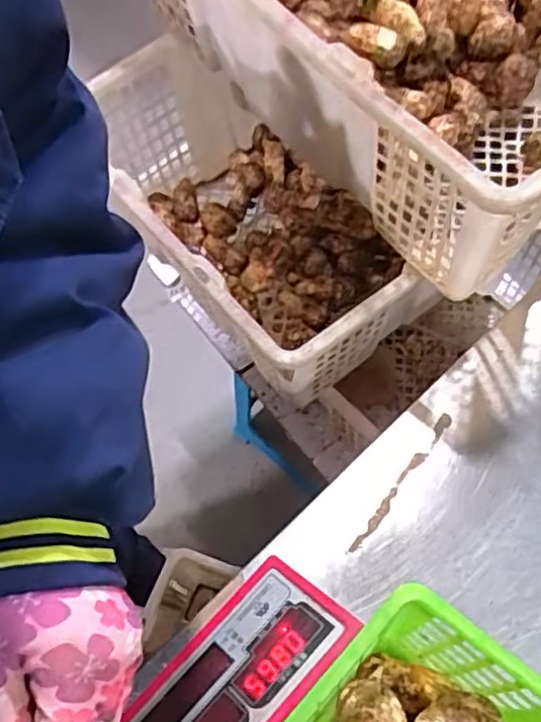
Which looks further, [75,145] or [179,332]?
[179,332]

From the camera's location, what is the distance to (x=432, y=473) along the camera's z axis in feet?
1.77

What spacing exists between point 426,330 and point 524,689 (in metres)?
0.67

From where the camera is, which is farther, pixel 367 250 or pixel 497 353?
pixel 367 250

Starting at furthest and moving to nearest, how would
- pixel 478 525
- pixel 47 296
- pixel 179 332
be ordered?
pixel 179 332 → pixel 478 525 → pixel 47 296

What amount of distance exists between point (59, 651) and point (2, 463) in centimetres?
7.9

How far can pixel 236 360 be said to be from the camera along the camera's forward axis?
938 millimetres

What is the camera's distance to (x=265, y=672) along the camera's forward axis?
1.372 ft

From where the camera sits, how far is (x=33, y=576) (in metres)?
0.28

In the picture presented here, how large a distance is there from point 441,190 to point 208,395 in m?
0.89

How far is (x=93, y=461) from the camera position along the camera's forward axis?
28.6 centimetres

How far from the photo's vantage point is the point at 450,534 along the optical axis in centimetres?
51.8

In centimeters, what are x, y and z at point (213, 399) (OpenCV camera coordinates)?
(-10.6, 8.9, 131.7)

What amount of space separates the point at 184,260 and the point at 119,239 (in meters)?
0.25

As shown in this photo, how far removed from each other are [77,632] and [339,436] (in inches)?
24.40

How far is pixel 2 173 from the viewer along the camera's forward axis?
0.23 m

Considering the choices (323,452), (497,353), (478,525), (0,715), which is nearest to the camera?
(0,715)

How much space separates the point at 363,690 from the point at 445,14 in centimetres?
55.3

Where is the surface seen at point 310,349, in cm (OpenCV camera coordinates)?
(3.4, -0.4, 55.1)

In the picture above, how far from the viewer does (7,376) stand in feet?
0.95

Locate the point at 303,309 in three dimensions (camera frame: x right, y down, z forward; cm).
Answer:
(3.7, -4.5, 72.3)

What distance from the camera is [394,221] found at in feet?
1.84

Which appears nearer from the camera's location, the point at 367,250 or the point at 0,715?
the point at 0,715
